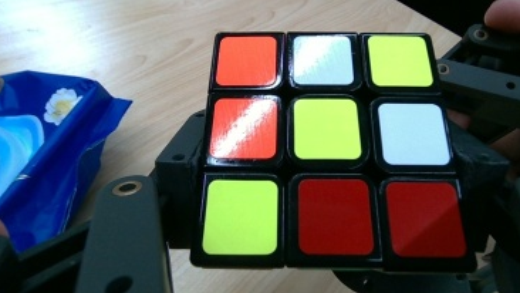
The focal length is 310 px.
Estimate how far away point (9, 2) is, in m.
0.284
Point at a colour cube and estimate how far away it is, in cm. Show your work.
Pixel: (330, 182)
Edge pixels: (202, 152), (451, 152)
Apparent size = 451 − 202 = 249 px
Real size ≈ 6.2 cm
Depth = focal length × real size / apparent size = 310 × 6.2 / 249 = 7.7 cm
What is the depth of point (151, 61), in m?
0.271
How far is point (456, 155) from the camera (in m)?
0.075
